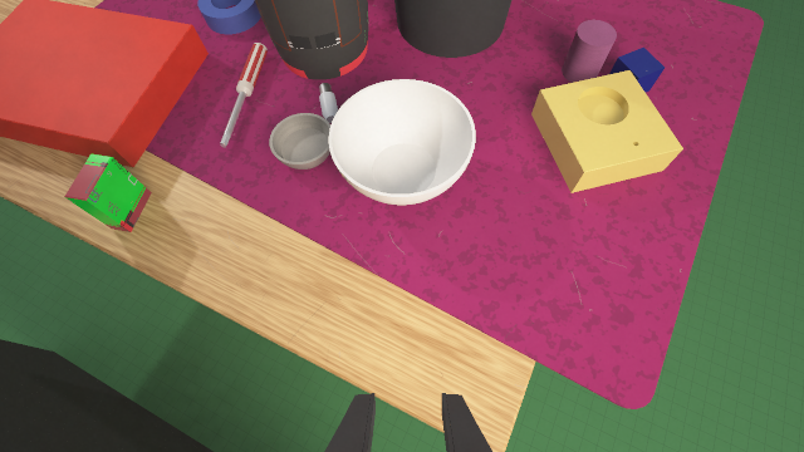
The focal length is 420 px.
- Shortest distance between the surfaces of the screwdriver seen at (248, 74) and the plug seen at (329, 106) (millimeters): 61 mm
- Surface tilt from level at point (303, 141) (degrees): 0 deg
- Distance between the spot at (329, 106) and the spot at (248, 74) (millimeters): 88 mm
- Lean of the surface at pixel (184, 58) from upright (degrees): 0 deg
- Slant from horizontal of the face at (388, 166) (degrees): 0 deg
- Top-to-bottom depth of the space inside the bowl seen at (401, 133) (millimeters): 45 mm
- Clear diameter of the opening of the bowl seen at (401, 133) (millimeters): 100 mm
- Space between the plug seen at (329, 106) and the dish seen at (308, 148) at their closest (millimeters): 6 mm
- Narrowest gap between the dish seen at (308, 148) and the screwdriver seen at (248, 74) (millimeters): 40 mm
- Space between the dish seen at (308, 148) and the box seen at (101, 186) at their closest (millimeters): 106 mm
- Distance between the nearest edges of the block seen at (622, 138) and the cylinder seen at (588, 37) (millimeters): 19 mm
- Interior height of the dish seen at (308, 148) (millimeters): 13 mm
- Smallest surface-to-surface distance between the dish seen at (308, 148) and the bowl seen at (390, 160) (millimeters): 22 mm
